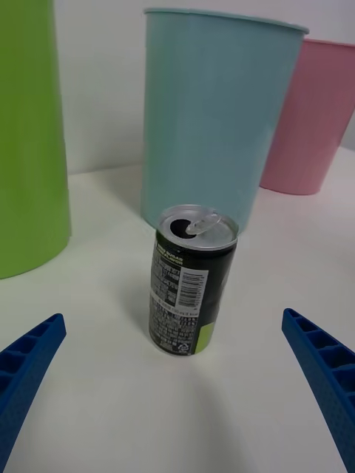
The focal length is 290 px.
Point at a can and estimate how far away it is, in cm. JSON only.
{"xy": [192, 259], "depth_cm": 16.7}
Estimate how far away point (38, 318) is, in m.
0.23
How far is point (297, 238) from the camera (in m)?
0.38
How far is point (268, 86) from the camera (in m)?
0.26
